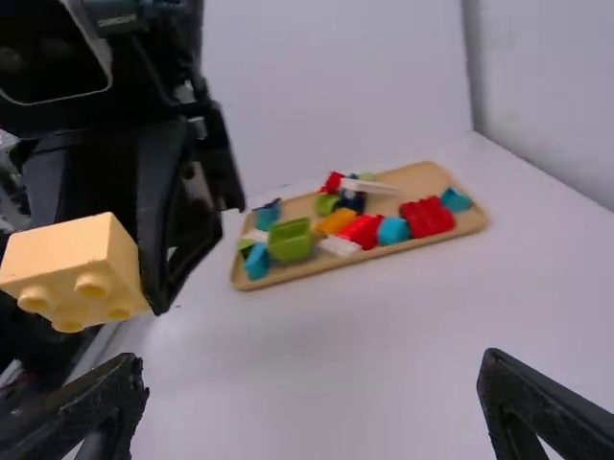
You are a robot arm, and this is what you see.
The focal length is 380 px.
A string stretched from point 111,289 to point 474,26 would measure 82.2 cm.
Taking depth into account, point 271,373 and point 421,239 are 26.0 cm apart.
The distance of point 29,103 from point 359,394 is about 32.1 cm.
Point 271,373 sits 39.6 cm from the camera.
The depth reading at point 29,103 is 14.5 cm.
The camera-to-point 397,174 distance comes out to 73.4 cm.
